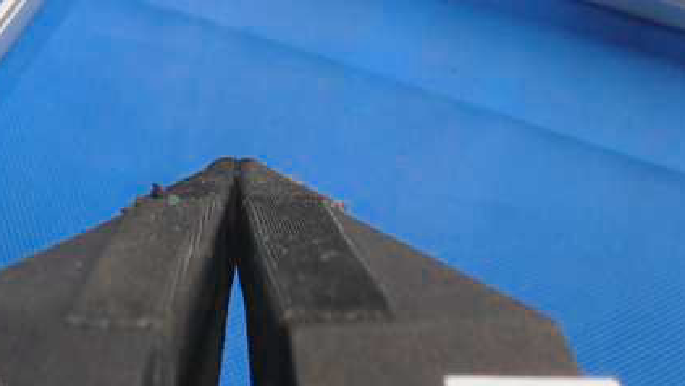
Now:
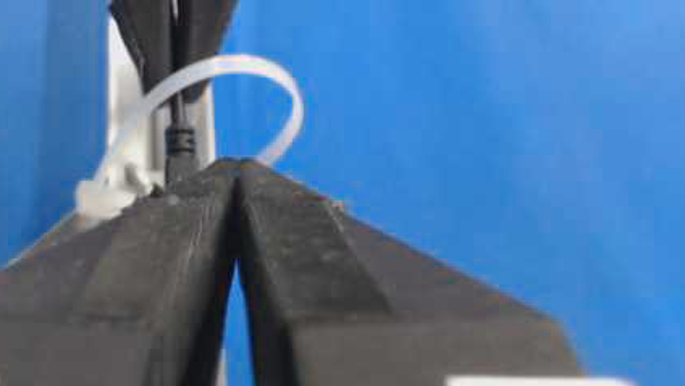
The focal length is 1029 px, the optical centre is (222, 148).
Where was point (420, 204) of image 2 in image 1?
out of view
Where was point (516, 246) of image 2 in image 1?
out of view
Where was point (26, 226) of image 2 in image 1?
out of view
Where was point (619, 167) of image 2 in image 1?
out of view
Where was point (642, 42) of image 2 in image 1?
out of view
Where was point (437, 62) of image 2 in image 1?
out of view
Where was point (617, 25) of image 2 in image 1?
out of view
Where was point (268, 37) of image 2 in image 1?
out of view
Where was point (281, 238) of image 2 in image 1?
on the gripper
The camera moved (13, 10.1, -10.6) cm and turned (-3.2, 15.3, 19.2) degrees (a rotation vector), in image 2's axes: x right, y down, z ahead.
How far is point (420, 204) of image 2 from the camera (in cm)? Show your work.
Match in image 1: out of view, so can't triangulate
Depth ≈ 30.7 cm
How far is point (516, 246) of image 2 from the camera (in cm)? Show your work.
Match in image 1: out of view, so can't triangulate
Depth ≈ 30.0 cm
